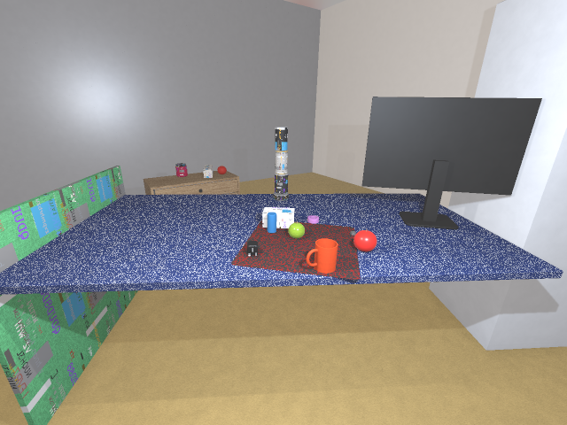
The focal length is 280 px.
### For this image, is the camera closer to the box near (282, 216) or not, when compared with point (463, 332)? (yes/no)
yes

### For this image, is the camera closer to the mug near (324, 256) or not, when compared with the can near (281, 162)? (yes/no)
yes

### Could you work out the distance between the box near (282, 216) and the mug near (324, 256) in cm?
36.0 centimeters

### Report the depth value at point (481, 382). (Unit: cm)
118.1 centimeters

